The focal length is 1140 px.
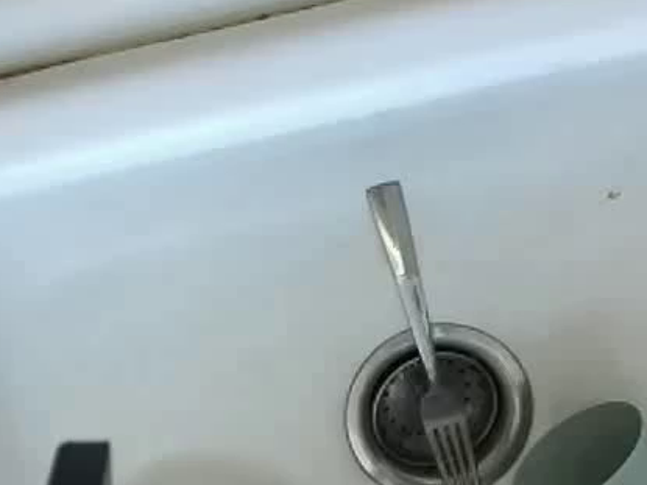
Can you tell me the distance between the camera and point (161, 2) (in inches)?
18.69

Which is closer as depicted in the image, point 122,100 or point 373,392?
point 122,100

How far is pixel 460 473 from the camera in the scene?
2.336 feet

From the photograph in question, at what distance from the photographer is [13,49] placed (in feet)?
1.543

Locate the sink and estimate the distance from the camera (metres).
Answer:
(137, 123), 0.464 metres

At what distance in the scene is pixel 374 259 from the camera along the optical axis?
0.694 meters

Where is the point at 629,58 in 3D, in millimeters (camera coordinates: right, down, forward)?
(124, -74, 495)

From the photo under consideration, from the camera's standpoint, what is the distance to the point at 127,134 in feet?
1.523

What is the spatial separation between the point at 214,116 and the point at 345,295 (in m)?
0.251

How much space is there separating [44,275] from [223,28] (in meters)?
0.242

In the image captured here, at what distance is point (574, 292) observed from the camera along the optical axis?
0.710 meters

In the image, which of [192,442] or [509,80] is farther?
[192,442]

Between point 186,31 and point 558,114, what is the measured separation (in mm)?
288

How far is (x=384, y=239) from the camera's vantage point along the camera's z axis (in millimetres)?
690

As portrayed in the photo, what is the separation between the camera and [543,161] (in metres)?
0.697

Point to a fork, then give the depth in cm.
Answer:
(399, 254), 69.2 cm

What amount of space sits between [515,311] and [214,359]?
185 mm

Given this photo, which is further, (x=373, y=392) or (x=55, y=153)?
(x=373, y=392)

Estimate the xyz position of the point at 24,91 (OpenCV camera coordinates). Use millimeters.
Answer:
(-122, -61, 462)
